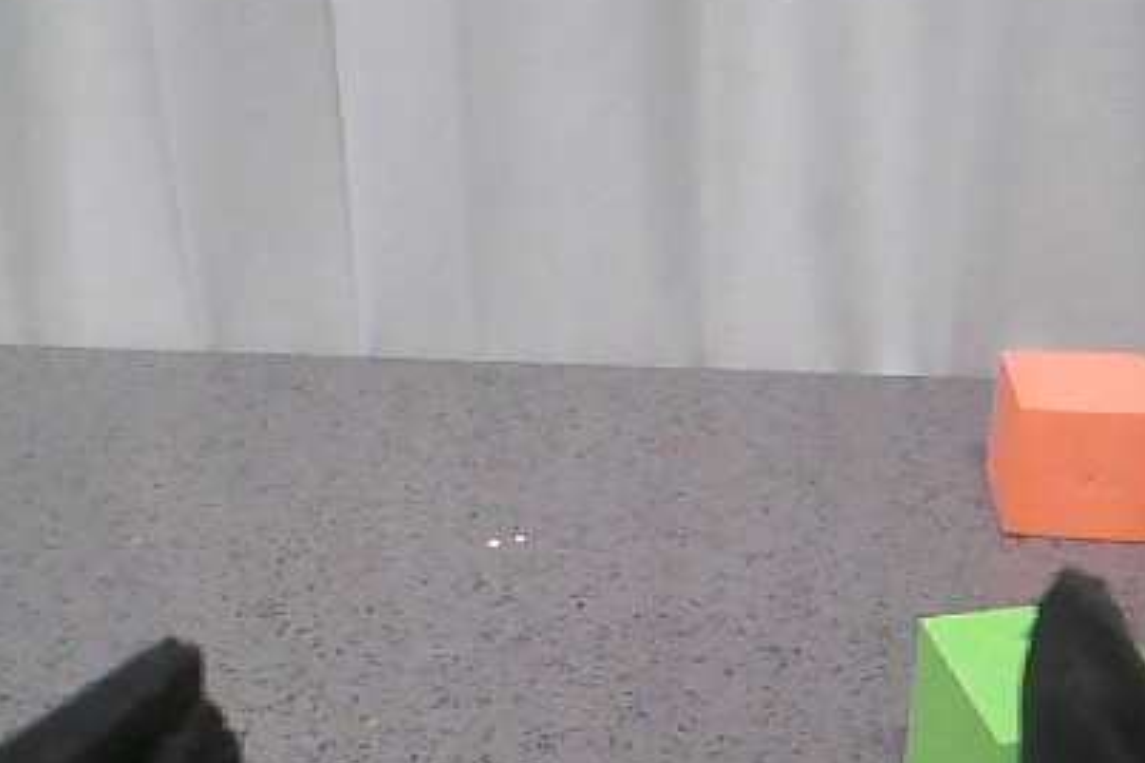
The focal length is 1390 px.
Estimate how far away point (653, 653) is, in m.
0.52
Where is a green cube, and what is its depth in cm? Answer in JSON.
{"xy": [961, 761], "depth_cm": 40.8}
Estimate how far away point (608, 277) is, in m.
0.73
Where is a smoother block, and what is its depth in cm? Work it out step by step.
Location: (1083, 419)
Edges: (1076, 535), (1088, 350)
Apparent size = sqrt((1088 - 1076)**2 + (535 - 350)**2) = 185 px
Physical size ~ 8.0 cm
Depth = focal length * physical size / apparent size = 1390 * 8.0 / 185 = 60.1 cm
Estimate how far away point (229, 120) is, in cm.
70.1
